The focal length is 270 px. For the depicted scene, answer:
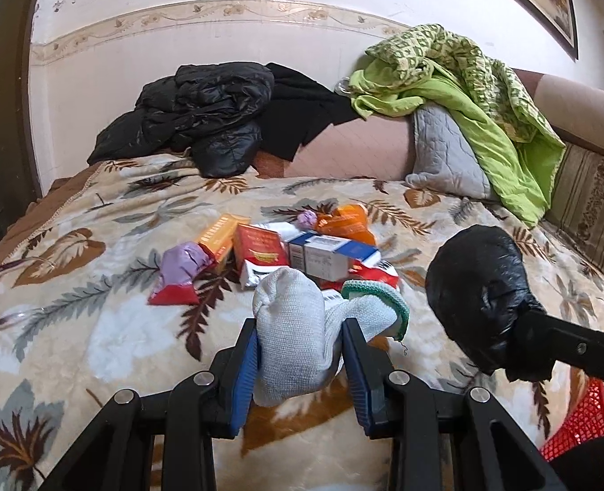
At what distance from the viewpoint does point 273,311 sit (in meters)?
0.11

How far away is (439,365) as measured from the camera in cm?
21.6

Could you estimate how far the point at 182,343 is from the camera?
216 millimetres

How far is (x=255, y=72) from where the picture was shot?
629 millimetres

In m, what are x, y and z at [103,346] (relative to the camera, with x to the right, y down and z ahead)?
(-0.181, 0.089, 0.188)

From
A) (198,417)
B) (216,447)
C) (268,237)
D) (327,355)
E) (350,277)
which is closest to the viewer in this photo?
(198,417)

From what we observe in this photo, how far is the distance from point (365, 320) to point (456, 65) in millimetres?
1030

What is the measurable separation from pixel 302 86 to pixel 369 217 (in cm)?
53.2

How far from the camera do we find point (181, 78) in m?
0.62

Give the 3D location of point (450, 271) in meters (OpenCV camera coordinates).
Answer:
(0.080, 0.014, 0.133)

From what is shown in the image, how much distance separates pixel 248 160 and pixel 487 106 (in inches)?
31.04

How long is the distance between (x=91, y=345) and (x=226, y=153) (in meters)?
0.51

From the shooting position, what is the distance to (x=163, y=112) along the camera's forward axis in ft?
1.93

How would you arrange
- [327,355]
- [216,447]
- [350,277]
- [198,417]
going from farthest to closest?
[350,277] > [216,447] > [327,355] > [198,417]

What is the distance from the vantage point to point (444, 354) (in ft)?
0.74

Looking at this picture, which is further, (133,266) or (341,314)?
(133,266)

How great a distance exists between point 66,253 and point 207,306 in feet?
0.84

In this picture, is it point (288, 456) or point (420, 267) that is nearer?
point (288, 456)

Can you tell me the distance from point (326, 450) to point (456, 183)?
71.3cm

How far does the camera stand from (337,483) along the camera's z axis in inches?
5.07

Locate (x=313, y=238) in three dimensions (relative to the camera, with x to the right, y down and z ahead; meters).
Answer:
(0.013, -0.008, 0.320)

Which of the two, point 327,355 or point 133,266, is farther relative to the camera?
point 133,266

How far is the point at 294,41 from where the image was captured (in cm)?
78.0
